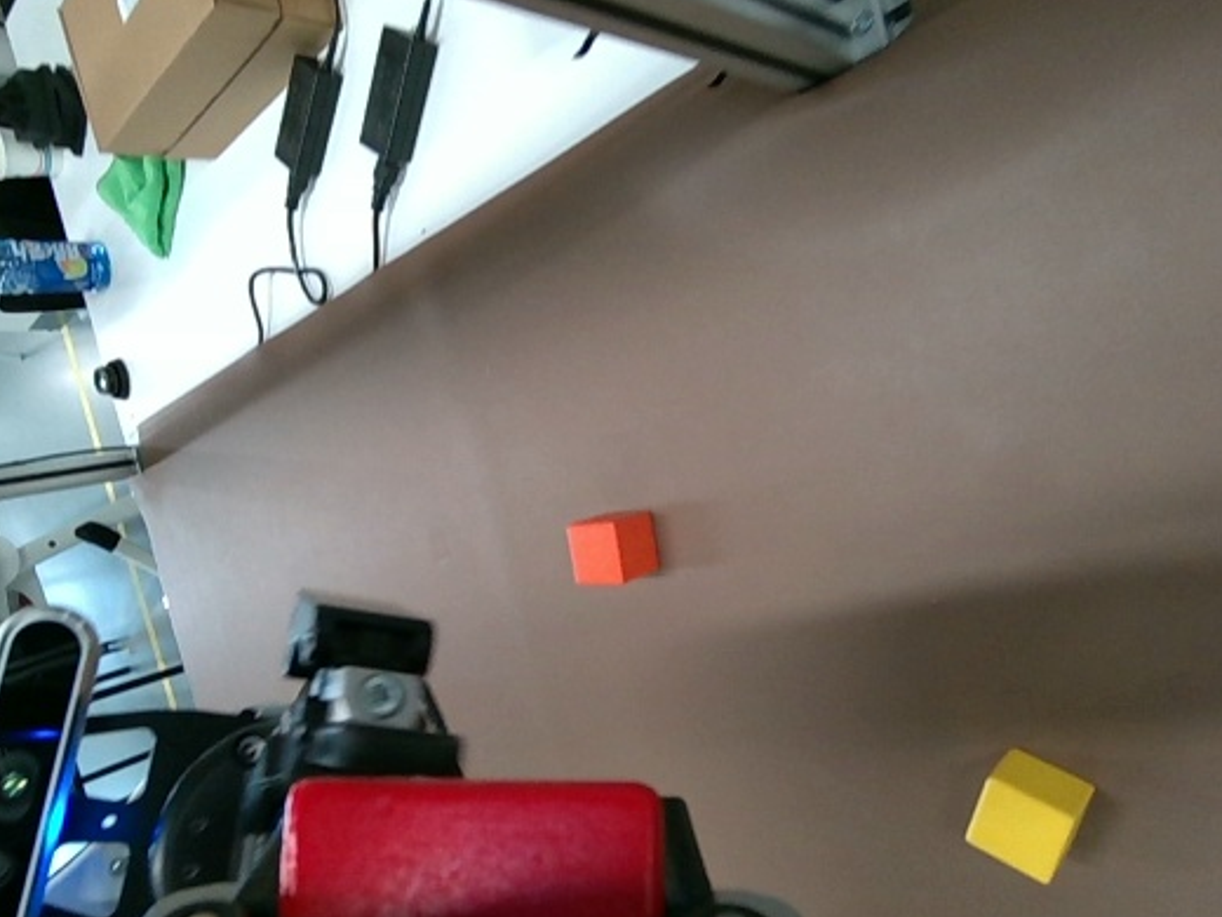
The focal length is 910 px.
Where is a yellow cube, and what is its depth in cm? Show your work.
Position in the image: (1028, 814)
Endpoints: (1003, 863), (1053, 764)
Apparent size = √((1053 - 1003)² + (863 - 764)²) = 111 px
Physical size ≈ 6.8 cm
Distance = focal length · physical size / apparent size = 910 · 6.8 / 111 = 55.7 cm
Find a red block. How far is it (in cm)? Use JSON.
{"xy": [471, 911], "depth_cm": 11.6}
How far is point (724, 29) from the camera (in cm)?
46.7
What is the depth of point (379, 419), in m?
0.96
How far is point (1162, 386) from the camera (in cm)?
48.5
